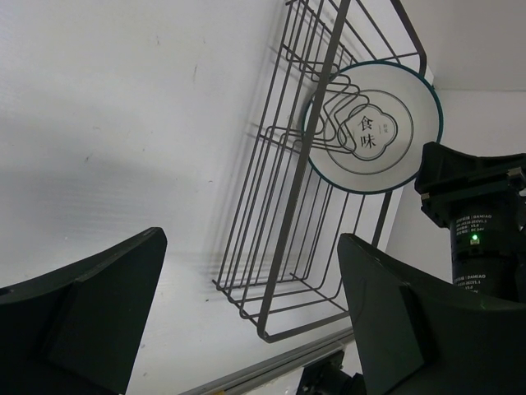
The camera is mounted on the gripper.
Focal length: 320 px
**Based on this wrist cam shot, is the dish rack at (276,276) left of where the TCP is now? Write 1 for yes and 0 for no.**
0

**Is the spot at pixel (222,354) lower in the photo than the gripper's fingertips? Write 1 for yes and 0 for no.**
1

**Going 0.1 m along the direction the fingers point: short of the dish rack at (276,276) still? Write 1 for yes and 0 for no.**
0

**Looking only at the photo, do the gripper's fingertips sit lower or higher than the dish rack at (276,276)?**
higher

